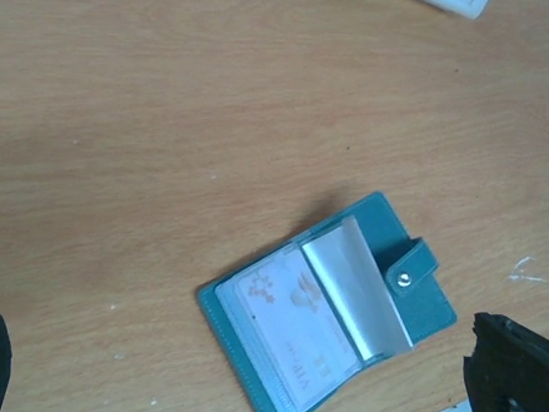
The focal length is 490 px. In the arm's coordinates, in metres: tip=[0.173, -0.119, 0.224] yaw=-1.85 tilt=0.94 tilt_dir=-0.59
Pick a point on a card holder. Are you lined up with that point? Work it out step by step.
Card holder: at (271, 317)
Spot straight below the gripper: (88, 367)
Gap right in the image ≈ 0.110 m
Gap up in the image ≈ 0.033 m
Image right, in the arm's axes = (cos(yaw), sin(yaw)) = (cos(-1.85), sin(-1.85)) = (-0.276, -0.961)
Image up, in the arm's axes = (-sin(yaw), cos(yaw)) = (0.961, -0.276)
Move = gap right × image right + gap up × image up = 0.110 × (-0.276, -0.961) + 0.033 × (0.961, -0.276) = (0.001, -0.115) m
Target = tip + move = (0.173, -0.119) + (0.001, -0.115) = (0.174, -0.234) m
Distance to move = √(0.001² + (-0.115)²) = 0.115 m
Lined up (within 0.02 m)? 0.115 ≥ 0.02, so no
